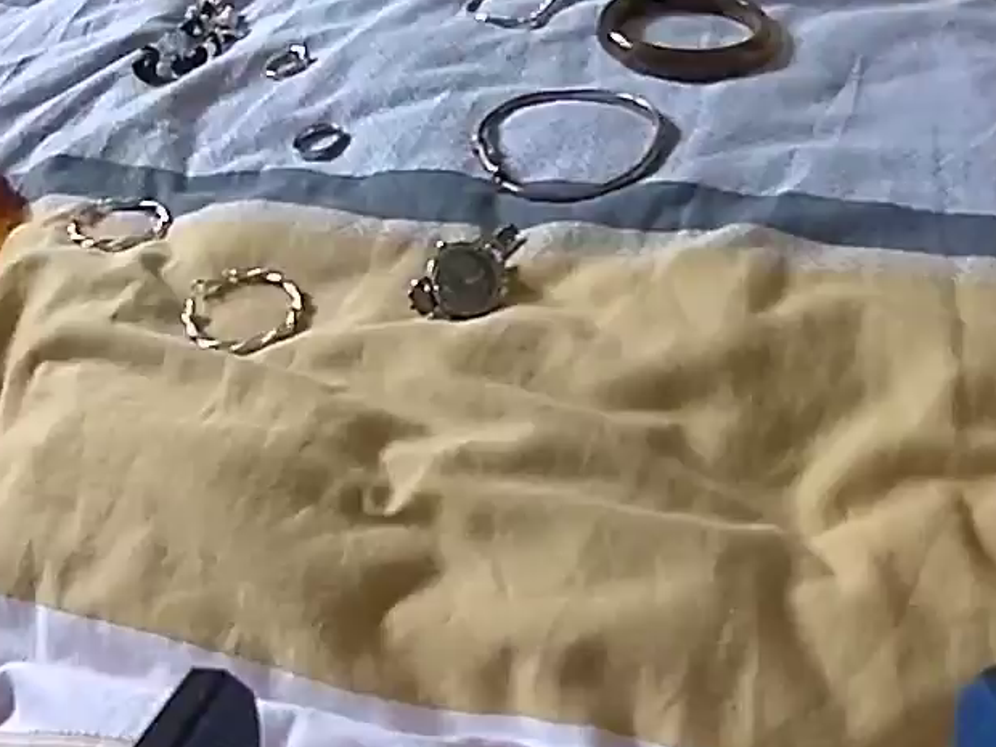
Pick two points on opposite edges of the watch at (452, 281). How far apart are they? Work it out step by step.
Real size ≈ 3.1 cm
Endpoints: (408, 293), (506, 269)
Size in pixels = √((506 − 408)² + (293 − 269)²) = 101 px
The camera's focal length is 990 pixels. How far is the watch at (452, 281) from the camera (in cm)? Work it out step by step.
Depth = focal length × real size / size in pixels = 990 × 3.1 / 101 = 30.4 cm
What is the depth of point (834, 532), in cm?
23.3
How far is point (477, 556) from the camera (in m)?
0.22
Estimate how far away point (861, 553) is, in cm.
22.6
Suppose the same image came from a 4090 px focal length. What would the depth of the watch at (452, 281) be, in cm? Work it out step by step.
Depth = focal length × real size / size in pixels = 4090 × 3.1 / 101 = 125.5 cm
